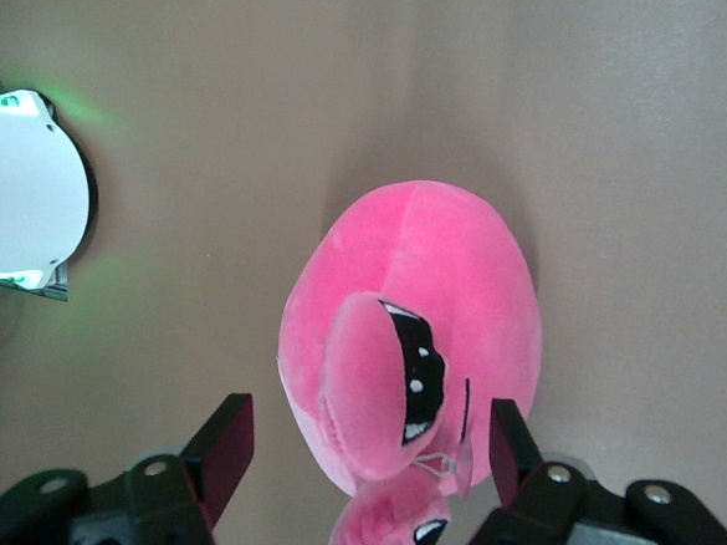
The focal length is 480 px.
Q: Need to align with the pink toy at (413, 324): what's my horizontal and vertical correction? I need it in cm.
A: Move 1.5 centimeters right and 3.5 centimeters up.
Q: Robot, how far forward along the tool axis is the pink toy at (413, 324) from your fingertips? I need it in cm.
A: Estimated 1.3 centimeters.
